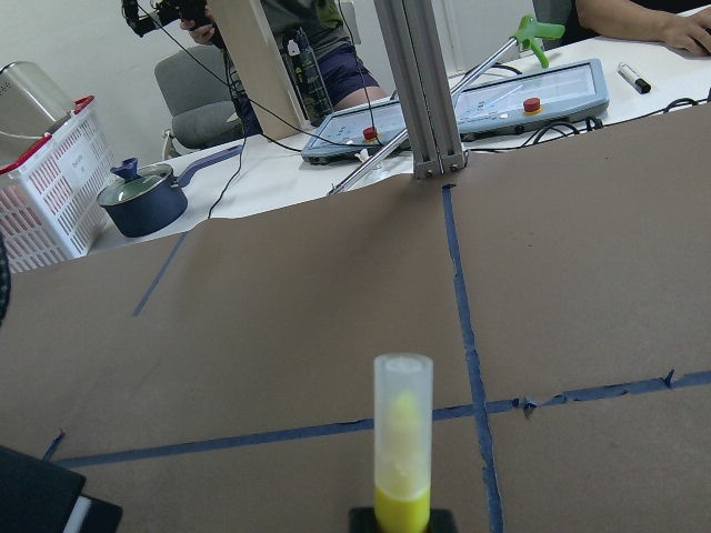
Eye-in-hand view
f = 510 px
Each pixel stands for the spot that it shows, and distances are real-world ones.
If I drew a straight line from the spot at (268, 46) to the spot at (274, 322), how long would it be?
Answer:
88.2cm
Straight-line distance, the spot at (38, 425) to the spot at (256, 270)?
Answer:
28.0cm
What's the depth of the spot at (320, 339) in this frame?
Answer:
49.7cm
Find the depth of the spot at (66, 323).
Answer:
67.8cm
